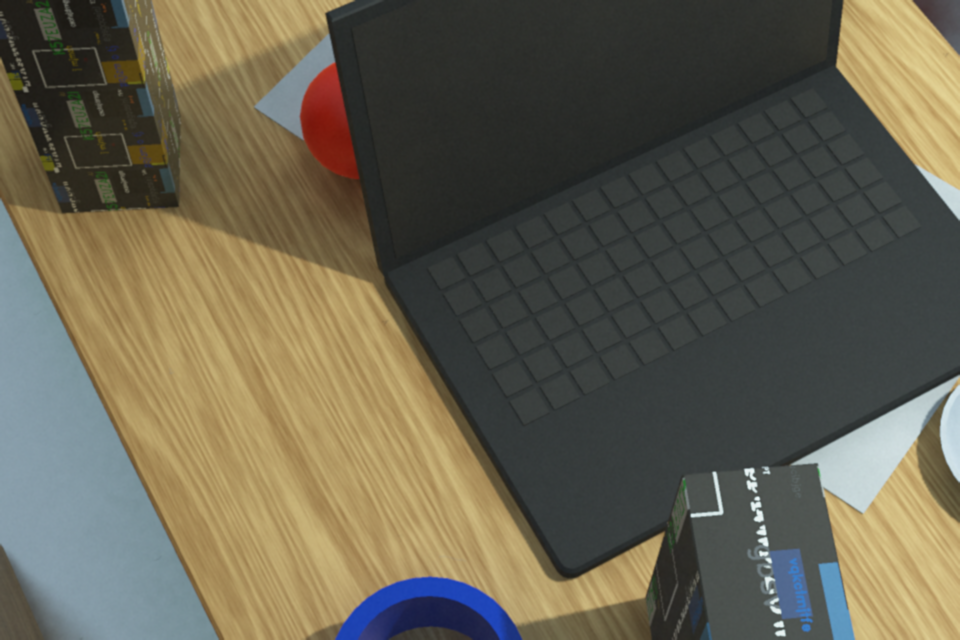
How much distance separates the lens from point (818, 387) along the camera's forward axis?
0.908 m

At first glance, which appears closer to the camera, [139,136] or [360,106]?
[360,106]

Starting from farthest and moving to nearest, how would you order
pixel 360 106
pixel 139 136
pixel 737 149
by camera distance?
pixel 737 149, pixel 139 136, pixel 360 106

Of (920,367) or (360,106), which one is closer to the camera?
(360,106)

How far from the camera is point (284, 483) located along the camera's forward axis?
0.891 metres

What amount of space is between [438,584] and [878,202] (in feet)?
1.158

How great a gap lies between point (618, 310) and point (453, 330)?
0.093 meters

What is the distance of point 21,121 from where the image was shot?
1000 millimetres

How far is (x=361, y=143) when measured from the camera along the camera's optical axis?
85.8 centimetres

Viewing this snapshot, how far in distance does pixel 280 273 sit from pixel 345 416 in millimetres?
99

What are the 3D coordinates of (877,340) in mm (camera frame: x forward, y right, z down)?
(922, 221, 11)

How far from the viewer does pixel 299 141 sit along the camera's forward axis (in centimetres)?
99.6

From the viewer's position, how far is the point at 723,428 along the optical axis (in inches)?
35.27

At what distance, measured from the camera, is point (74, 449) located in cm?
177.6

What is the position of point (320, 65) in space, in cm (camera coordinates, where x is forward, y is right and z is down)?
(102.0, -9.8, -15.6)

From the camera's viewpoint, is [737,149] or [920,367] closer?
[920,367]

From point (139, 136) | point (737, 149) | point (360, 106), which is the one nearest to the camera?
point (360, 106)

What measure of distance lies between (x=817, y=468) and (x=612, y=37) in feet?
0.946

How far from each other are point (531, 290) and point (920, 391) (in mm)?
221

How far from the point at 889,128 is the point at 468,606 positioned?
1.341ft

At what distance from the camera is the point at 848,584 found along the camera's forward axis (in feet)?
2.846

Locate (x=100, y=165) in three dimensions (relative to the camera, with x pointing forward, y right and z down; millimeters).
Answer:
(929, -212, -86)

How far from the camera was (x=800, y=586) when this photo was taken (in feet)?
2.282
